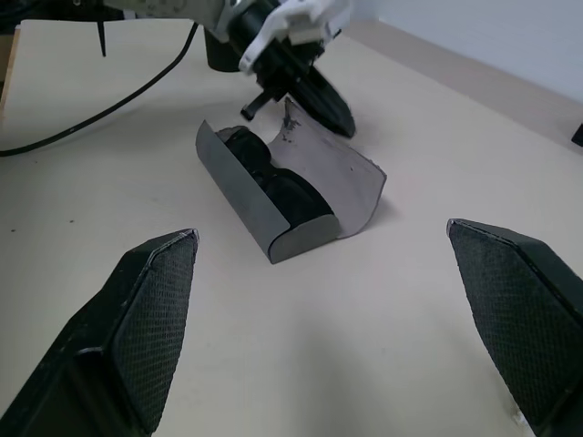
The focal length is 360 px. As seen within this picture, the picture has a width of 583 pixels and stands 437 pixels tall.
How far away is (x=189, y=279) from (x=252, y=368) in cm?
11.7

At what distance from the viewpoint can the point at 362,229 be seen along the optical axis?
0.939 ft

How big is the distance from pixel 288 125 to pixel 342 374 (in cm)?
24.0

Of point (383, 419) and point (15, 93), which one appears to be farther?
point (15, 93)

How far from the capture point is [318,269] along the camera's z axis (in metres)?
0.251

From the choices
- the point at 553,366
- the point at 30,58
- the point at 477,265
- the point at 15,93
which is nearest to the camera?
the point at 553,366

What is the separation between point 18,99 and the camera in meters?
0.404

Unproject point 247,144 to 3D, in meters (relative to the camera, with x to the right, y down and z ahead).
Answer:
(-0.036, -0.065, 0.318)

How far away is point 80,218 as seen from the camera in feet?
0.886

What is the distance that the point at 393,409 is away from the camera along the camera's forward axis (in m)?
0.181

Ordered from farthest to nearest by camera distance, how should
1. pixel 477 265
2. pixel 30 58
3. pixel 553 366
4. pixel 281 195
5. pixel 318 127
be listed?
pixel 30 58 → pixel 318 127 → pixel 281 195 → pixel 477 265 → pixel 553 366

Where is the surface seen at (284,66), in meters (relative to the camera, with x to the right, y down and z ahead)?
(-0.003, -0.131, 0.311)

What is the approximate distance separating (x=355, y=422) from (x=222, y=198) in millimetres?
195

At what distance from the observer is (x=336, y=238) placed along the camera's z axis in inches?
10.87

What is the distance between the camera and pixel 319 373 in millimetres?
193

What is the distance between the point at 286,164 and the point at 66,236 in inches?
7.49

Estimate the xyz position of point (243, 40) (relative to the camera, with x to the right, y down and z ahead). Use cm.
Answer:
(-4.0, -15.7, 31.8)

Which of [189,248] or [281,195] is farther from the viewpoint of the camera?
[281,195]

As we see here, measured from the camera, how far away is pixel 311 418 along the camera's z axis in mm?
175

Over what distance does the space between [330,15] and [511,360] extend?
274mm

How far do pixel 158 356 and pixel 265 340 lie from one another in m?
0.142

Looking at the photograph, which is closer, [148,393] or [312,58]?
[148,393]

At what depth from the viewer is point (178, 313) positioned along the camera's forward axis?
0.083 m
